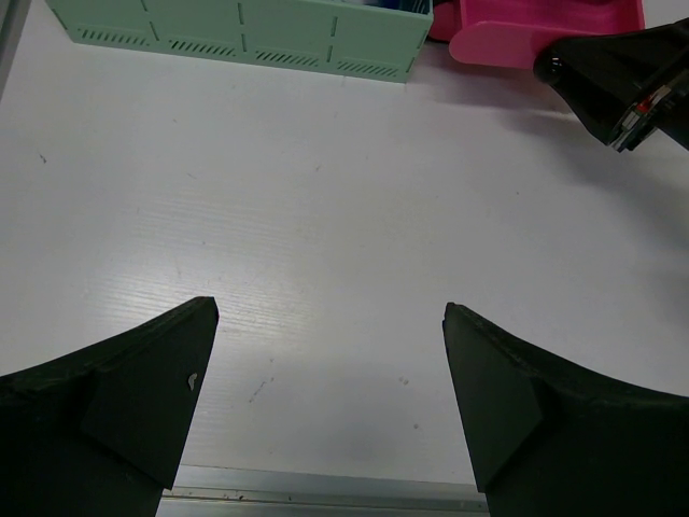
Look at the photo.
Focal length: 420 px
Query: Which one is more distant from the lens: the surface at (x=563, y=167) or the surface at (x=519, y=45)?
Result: surface at (x=563, y=167)
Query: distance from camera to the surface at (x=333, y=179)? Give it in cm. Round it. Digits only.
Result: 40
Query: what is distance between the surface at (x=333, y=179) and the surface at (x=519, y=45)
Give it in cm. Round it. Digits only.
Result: 20
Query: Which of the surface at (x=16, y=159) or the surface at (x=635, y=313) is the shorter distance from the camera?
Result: surface at (x=16, y=159)
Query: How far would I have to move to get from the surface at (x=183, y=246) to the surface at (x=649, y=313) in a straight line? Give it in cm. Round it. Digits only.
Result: 46
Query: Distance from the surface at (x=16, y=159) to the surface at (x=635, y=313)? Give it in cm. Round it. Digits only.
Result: 60
